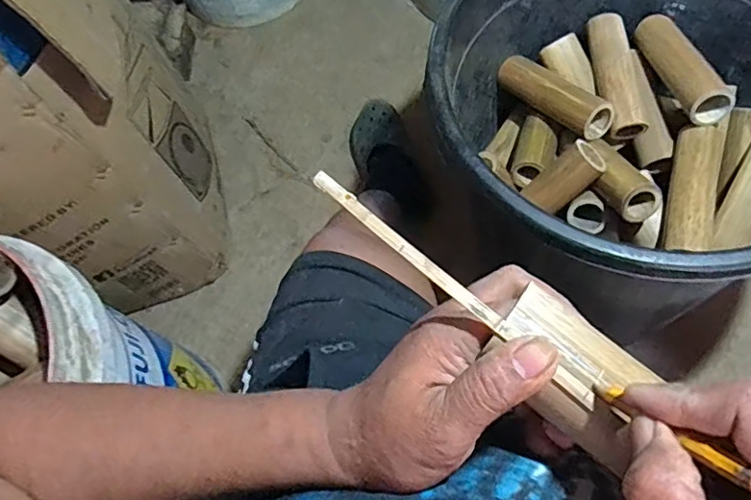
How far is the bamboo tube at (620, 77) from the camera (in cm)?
81.5
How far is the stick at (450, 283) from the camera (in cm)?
26.3
